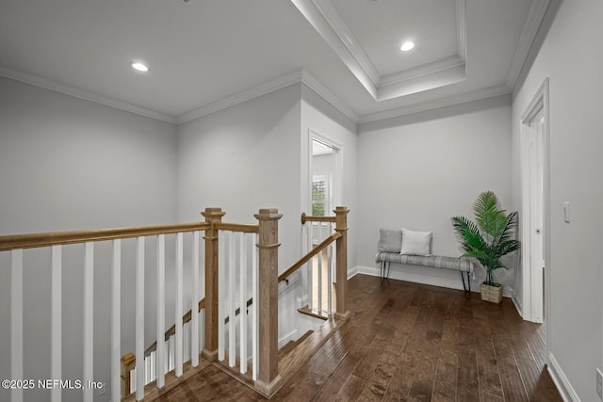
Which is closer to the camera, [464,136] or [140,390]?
[140,390]

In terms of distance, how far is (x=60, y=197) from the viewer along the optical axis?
10.7 ft

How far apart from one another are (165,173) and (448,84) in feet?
15.4

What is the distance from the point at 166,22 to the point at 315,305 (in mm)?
3397

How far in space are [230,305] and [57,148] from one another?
3.38 m

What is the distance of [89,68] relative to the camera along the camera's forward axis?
9.59 feet

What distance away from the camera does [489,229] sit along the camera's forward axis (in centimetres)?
303

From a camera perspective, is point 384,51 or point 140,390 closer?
point 140,390

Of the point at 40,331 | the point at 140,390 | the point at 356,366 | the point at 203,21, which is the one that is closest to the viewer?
the point at 140,390

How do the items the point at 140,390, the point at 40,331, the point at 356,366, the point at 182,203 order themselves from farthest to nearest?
the point at 182,203 > the point at 40,331 > the point at 356,366 > the point at 140,390

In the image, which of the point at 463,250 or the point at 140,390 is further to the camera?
the point at 463,250

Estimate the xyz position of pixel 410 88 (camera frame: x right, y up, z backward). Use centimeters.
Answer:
(154, 160, -346)

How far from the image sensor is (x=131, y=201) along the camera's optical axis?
157 inches

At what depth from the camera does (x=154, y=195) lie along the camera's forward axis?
4320 mm

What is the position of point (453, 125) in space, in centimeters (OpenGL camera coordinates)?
(222, 110, -356)

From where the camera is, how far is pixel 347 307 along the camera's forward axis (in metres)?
2.87

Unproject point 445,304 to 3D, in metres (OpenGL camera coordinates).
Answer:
(1.73, -1.25, -2.94)

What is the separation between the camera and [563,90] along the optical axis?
62.5 inches

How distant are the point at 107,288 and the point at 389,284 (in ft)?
13.5

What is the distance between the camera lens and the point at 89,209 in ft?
11.6

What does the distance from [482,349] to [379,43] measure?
323 centimetres

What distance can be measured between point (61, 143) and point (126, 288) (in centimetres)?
220

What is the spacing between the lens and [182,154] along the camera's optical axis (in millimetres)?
4586
